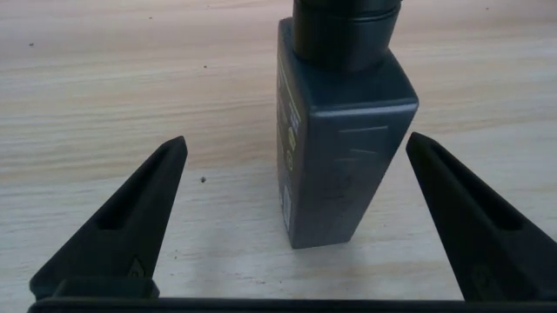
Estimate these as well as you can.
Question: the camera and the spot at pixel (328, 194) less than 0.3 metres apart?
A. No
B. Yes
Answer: B. Yes

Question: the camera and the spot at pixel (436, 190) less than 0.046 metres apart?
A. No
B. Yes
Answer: A. No

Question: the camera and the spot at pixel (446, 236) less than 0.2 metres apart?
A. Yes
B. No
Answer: A. Yes

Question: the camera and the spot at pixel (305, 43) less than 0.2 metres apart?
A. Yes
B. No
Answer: A. Yes

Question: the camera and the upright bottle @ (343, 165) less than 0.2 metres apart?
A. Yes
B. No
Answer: A. Yes

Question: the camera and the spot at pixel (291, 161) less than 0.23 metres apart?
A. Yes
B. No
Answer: A. Yes

